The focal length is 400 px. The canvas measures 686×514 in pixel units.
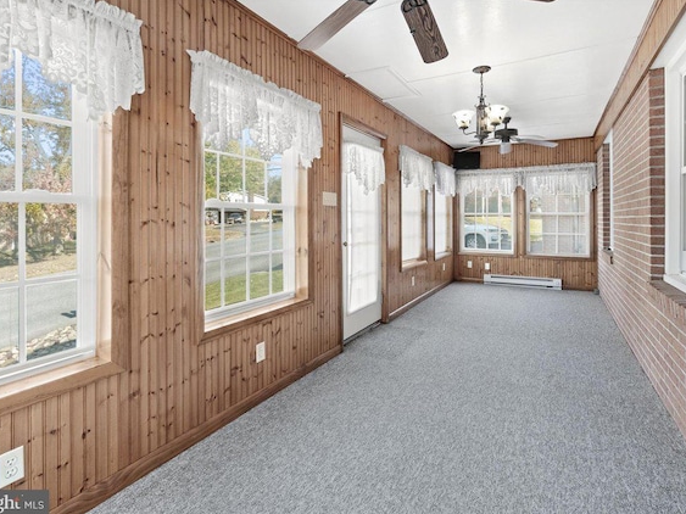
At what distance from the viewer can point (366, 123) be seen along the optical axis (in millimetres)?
4383

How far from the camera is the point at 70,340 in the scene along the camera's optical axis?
1.91 metres

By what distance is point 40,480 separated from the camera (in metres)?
1.69

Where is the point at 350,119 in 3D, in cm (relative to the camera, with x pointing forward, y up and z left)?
(405, 137, -8)

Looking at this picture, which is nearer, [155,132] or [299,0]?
[155,132]

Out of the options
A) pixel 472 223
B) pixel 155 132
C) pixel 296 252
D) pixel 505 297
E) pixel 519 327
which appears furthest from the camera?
pixel 472 223

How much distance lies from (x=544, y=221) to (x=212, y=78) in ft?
22.2

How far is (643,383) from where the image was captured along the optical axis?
9.87 feet

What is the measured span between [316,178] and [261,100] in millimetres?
894

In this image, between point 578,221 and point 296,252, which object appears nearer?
point 296,252

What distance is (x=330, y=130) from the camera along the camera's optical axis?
12.2ft

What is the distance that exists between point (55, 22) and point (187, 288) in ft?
4.35

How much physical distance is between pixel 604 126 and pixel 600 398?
414cm

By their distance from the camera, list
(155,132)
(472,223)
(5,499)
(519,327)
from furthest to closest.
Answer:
(472,223) → (519,327) → (155,132) → (5,499)

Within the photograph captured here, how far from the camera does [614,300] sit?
483 cm

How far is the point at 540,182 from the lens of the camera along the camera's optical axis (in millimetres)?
7144

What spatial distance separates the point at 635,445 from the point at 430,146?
207 inches

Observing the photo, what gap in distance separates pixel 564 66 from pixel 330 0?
2.44m

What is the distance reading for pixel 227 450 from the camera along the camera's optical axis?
2284 mm

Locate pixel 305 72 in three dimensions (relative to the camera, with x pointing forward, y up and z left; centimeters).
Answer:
(334, 152, 31)

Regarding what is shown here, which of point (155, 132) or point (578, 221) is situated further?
point (578, 221)

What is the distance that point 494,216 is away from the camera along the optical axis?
7.82 m

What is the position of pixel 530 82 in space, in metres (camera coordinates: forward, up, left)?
(4.14, 1.82, -1.95)
